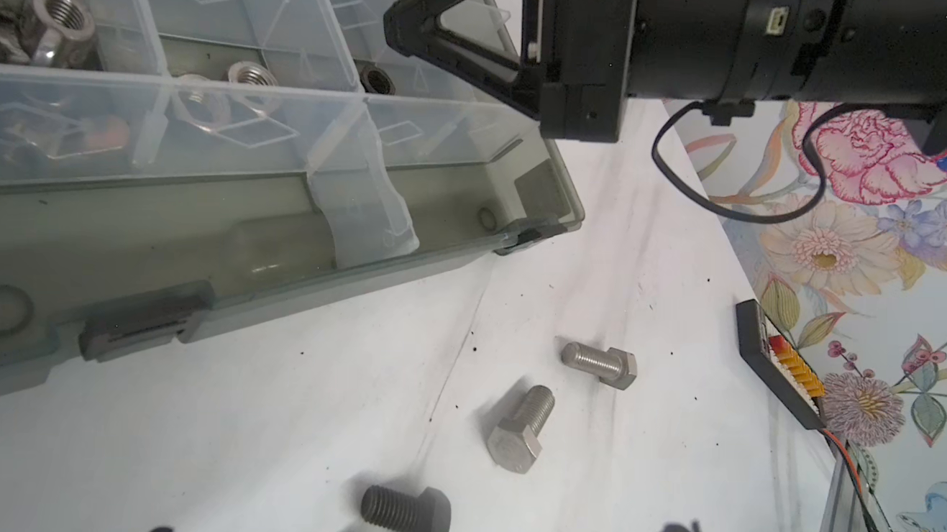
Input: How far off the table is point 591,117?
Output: 119 millimetres.
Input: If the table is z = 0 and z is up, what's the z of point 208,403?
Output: 0 millimetres.
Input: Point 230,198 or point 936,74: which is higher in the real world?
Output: Point 936,74.
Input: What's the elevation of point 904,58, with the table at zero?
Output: 192 millimetres.
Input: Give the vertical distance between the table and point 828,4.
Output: 183 millimetres.
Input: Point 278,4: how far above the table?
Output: 35 millimetres.
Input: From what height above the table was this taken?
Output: 189 millimetres.
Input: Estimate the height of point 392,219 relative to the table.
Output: 51 millimetres.
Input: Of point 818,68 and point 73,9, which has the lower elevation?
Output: Point 73,9.
